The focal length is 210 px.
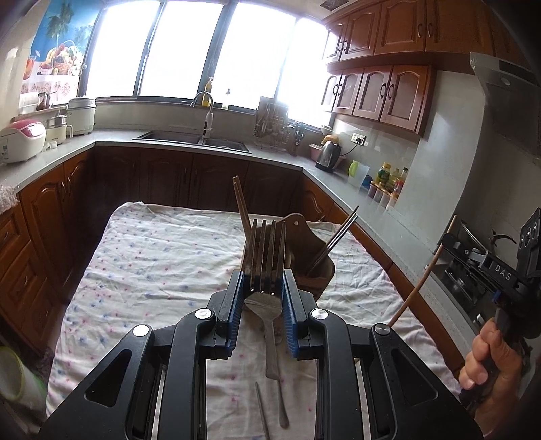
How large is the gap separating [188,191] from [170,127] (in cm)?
71.2

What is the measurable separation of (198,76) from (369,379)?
208.7cm

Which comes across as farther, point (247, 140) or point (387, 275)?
point (247, 140)

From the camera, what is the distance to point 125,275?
0.345 metres

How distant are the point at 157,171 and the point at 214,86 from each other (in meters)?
0.961

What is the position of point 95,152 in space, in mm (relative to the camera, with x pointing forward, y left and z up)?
(986, 1066, 454)

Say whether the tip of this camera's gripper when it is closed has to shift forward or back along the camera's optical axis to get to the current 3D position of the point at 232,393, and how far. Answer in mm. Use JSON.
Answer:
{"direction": "forward", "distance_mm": 89}

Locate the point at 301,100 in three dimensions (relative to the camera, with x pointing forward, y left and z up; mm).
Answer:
(1776, -400, 1191)

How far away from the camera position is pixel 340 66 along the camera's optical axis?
1.243 meters

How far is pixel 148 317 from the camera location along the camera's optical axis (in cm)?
28.9

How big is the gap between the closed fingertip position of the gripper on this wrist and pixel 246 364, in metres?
0.232

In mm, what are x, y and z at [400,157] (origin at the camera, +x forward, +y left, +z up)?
(1125, -943, 434)

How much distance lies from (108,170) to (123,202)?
0.828 ft

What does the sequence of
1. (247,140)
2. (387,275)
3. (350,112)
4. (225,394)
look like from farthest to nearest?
(247,140) → (350,112) → (387,275) → (225,394)

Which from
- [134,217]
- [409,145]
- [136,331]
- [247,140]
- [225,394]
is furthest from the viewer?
[247,140]

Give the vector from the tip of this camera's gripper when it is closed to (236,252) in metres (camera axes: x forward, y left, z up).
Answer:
(0.372, 0.057, -0.038)

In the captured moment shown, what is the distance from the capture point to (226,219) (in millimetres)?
603

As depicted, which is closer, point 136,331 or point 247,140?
point 136,331

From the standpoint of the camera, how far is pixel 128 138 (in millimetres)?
1097

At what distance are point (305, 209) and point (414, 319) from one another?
3.112 ft

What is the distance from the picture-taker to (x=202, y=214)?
59.7 cm

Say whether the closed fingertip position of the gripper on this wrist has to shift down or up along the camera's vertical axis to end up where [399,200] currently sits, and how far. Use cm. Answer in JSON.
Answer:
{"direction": "up", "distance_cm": 14.7}

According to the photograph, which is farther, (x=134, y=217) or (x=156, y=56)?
(x=156, y=56)

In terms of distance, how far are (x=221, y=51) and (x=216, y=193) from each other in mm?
1365

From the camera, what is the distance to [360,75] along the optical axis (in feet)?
3.615

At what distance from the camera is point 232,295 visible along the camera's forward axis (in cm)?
9.1

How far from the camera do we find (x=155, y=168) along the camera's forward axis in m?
1.162
